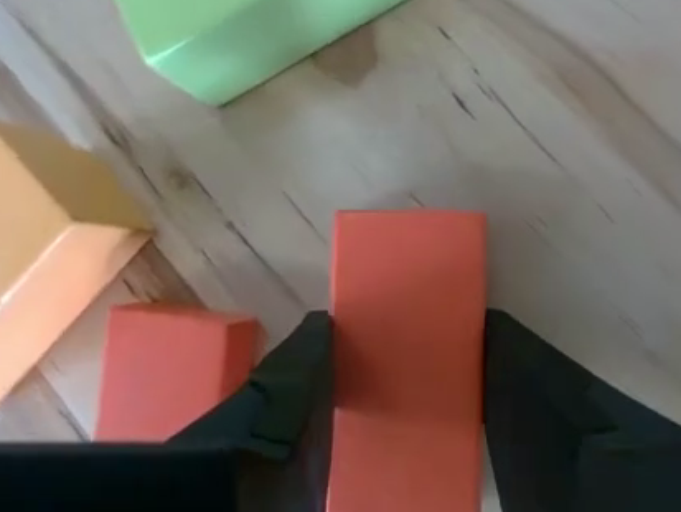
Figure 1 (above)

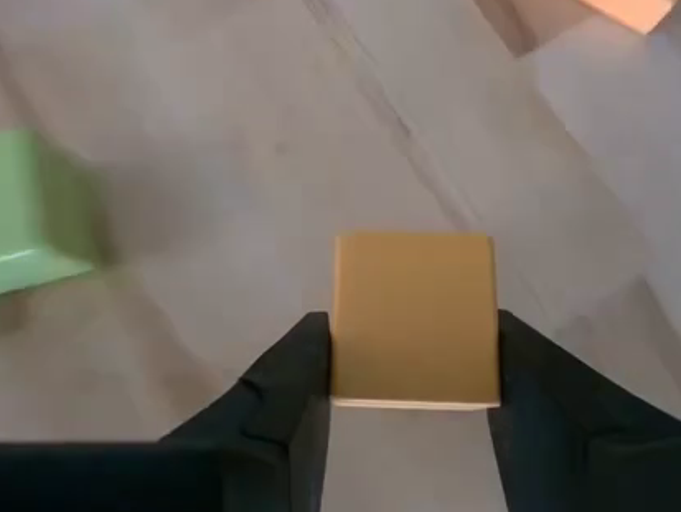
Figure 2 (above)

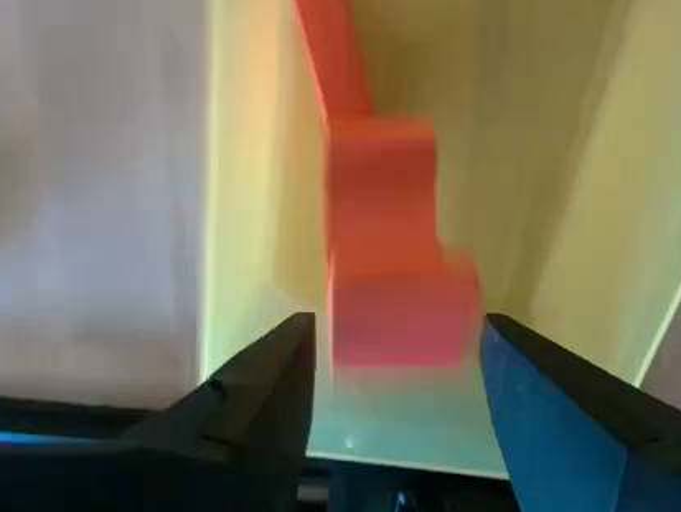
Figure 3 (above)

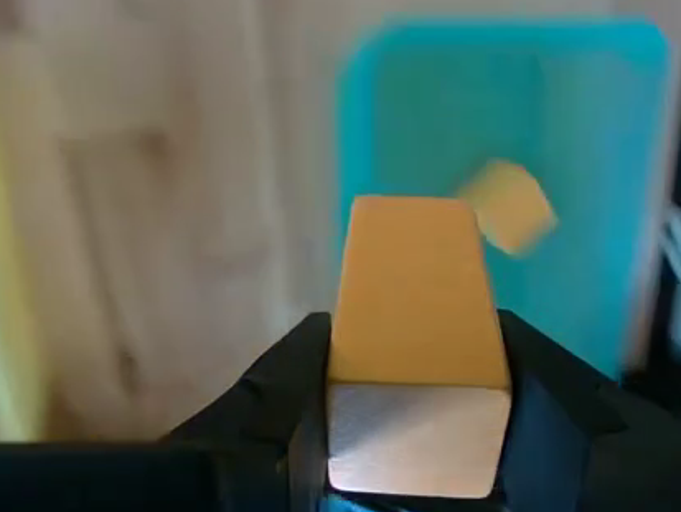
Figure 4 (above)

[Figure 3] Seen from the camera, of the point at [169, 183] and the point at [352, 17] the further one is the point at [169, 183].
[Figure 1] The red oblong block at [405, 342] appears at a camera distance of ninety-nine millimetres.
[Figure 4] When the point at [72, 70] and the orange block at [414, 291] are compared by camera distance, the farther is the point at [72, 70].
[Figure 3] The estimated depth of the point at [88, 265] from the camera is two hundred nineteen millimetres.
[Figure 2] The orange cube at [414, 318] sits ninety-six millimetres from the camera.
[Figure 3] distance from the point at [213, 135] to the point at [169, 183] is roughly twenty-six millimetres
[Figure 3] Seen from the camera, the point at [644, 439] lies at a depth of sixty millimetres.
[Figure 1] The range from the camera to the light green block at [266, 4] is ninety-six millimetres.
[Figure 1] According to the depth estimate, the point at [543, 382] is seventy-five millimetres from the camera.
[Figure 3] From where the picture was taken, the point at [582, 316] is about two hundred twenty millimetres away.
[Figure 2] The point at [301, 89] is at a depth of one hundred fifty-three millimetres.
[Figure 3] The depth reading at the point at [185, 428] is sixty-two millimetres.
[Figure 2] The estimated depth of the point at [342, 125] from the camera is one hundred fifty-one millimetres.
